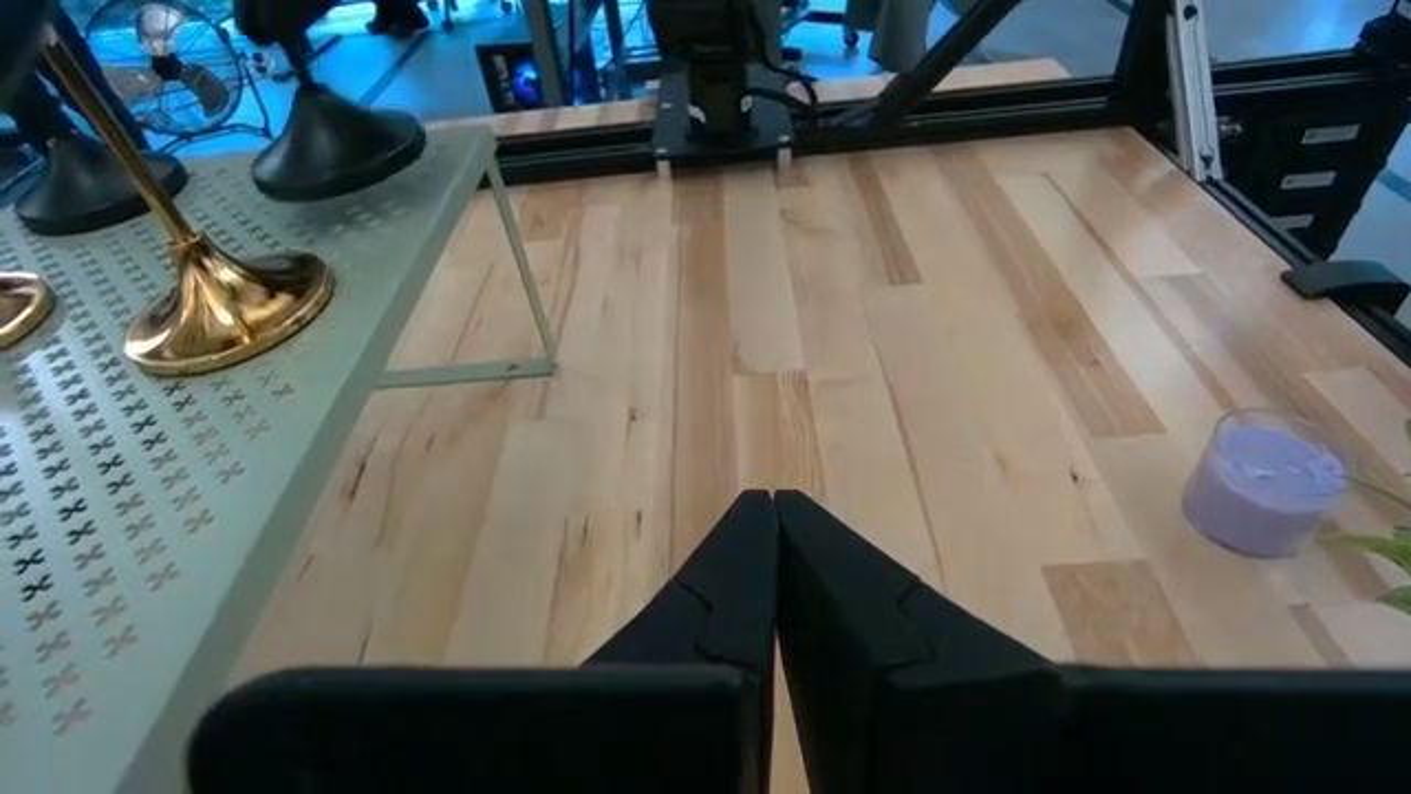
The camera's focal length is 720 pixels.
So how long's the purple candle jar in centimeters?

I make the purple candle jar about 6.7 centimeters.

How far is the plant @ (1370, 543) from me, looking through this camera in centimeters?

Somewhere near 30.0 centimeters.

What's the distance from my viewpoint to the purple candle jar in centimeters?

That's 29.3 centimeters.

